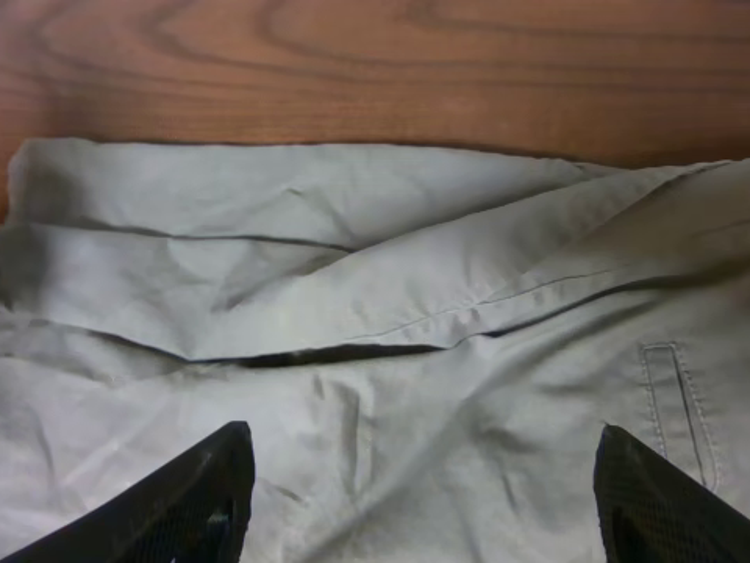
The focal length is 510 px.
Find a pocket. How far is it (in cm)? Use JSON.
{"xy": [674, 401], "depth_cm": 22.5}
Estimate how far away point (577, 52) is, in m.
0.26
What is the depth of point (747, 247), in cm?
22.9
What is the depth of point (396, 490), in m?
0.25
